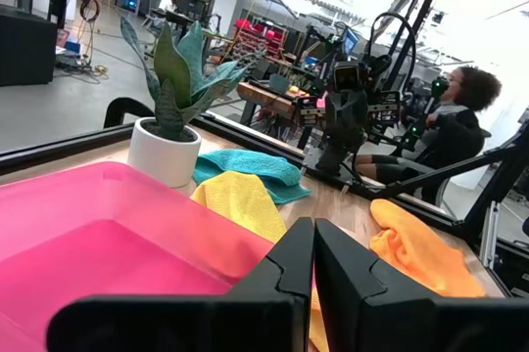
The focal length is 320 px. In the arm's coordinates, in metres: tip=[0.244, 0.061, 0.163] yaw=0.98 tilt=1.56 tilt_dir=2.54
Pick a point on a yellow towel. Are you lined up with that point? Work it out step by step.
Yellow towel: pixel (231, 194)
Spot straight below the gripper: below the picture
Offset right in the picture ≈ -0.042 m
Offset up in the picture ≈ 0.263 m
Picture right, in the arm's axes = (cos(yaw), sin(yaw)) = (cos(0.98), sin(0.98)) = (0.557, 0.830)
Picture up, in the arm's axes = (-sin(yaw), cos(yaw)) = (-0.830, 0.557)
Move = offset right × picture right + offset up × picture up = -0.042 × (0.557, 0.830) + 0.263 × (-0.830, 0.557) = (-0.242, 0.112) m
New position = tip + move = (0.244, 0.061) + (-0.242, 0.112) = (0.002, 0.173) m
Length of the move = √((-0.242)² + 0.112²) = 0.267 m
Lined up (within 0.02 m)? 0.267 ≥ 0.02, so no
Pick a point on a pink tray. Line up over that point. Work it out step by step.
Pink tray: pixel (87, 231)
Spot straight below the gripper: below the picture
Offset right in the picture ≈ -0.171 m
Offset up in the picture ≈ 0.197 m
Picture right, in the arm's axes = (cos(yaw), sin(yaw)) = (cos(0.98), sin(0.98)) = (0.557, 0.830)
Picture up, in the arm's axes = (-sin(yaw), cos(yaw)) = (-0.830, 0.557)
Move = offset right × picture right + offset up × picture up = -0.171 × (0.557, 0.830) + 0.197 × (-0.830, 0.557) = (-0.259, -0.032) m
New position = tip + move = (0.244, 0.061) + (-0.259, -0.032) = (-0.015, 0.029) m
Length of the move = √((-0.259)² + (-0.032)²) = 0.261 m
Lined up before the move (within 0.02 m)? 0.261 ≥ 0.02, so no
